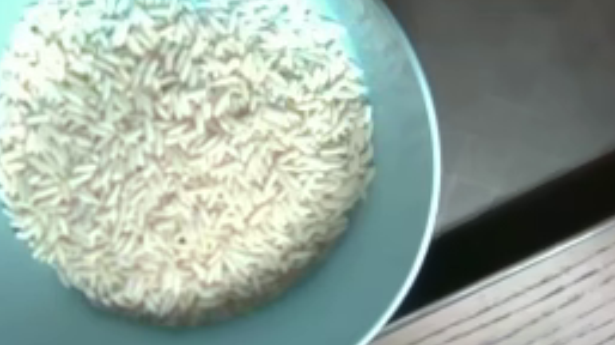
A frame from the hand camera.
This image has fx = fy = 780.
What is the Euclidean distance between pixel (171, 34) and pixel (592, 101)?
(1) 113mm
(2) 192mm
(1)
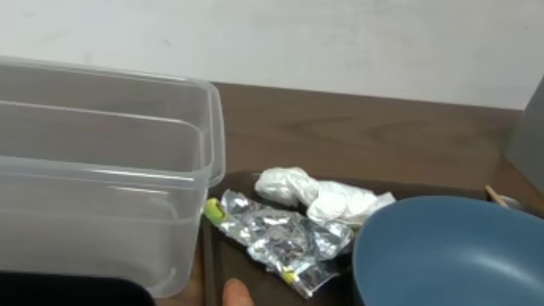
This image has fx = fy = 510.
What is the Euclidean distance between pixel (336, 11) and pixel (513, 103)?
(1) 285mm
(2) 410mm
(1)
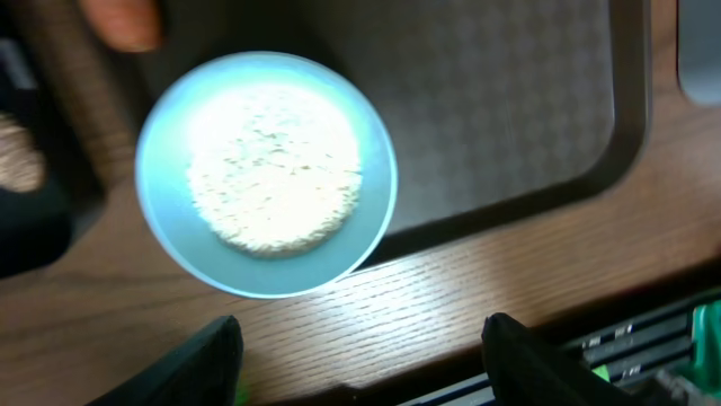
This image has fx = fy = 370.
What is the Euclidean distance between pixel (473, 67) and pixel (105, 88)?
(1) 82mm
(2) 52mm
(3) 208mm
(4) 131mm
(3)
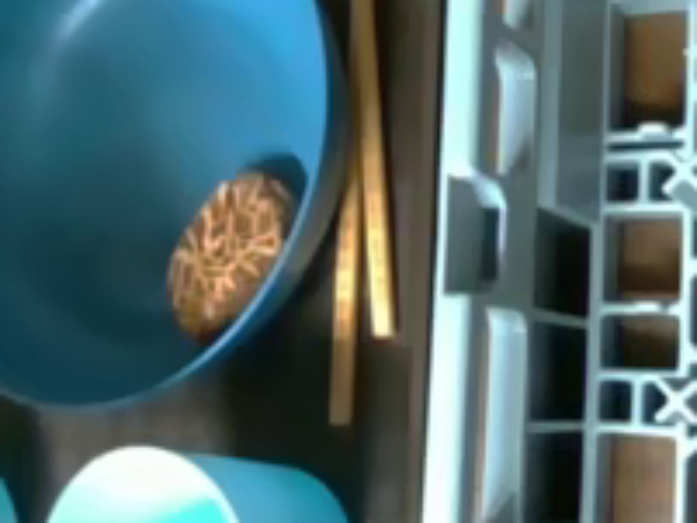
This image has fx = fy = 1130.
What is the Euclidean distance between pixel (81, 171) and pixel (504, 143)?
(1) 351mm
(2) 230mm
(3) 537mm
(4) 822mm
(2)
